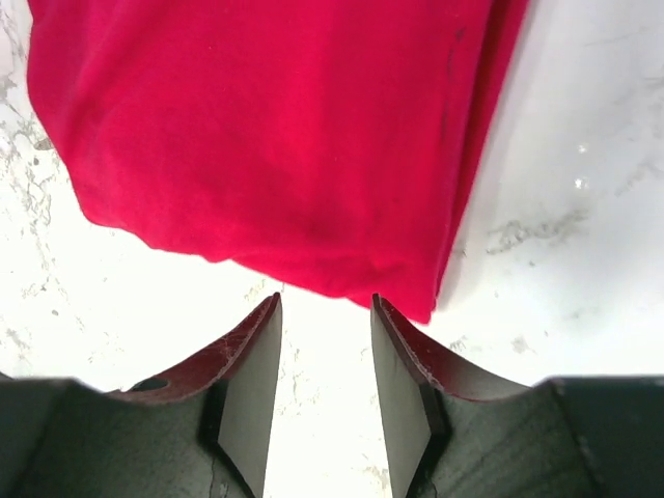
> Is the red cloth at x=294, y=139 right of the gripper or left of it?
Looks like left.
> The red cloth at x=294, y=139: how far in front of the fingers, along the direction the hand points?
Estimated 6.8 centimeters.
